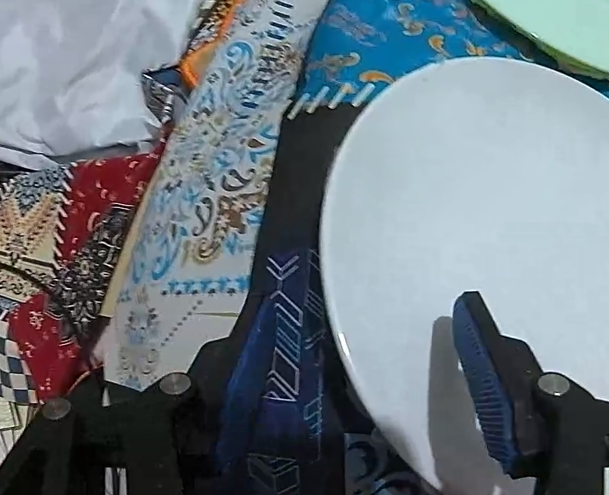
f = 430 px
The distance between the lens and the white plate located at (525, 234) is 14.0cm.
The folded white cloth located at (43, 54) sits 37.5cm from the camera.
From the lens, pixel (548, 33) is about 19.5cm away.
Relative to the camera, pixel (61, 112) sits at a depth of 37.3cm.
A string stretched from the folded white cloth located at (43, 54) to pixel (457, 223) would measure 47.0cm.
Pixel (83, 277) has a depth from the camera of 26.9cm.
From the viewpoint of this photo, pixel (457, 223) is 13.6cm away.
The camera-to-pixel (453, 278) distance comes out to 12.9cm.
